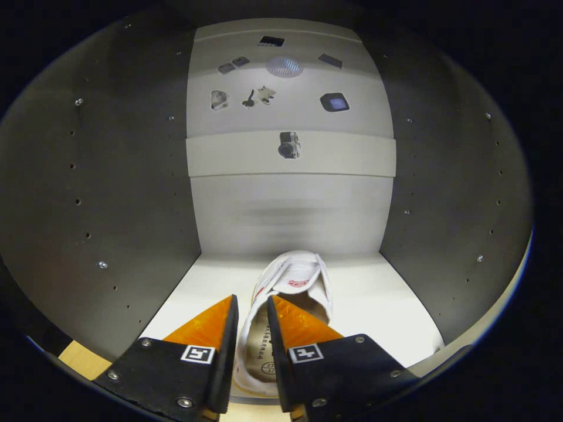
<question>How far does the shoe cabinet seen at (109, 193) lie from the point of view of this shot?</question>
<answer>4.8 inches</answer>
<question>How far does the back panel seen at (290, 211) lie from the point of view of this shot?</question>
<answer>12.3 inches</answer>
<question>How far does the surface at (203, 232) lie from the point of view of this shot?</question>
<answer>12.7 inches</answer>
<question>How far does the surface at (283, 78) lie from the point of view of this shot?</question>
<answer>9.8 inches</answer>
<question>How far does the surface at (216, 187) lie from the point of view of this shot?</question>
<answer>11.9 inches</answer>
<question>How far does the surface at (279, 343) lie from the point of view of this shot?</question>
<answer>3.0 inches</answer>
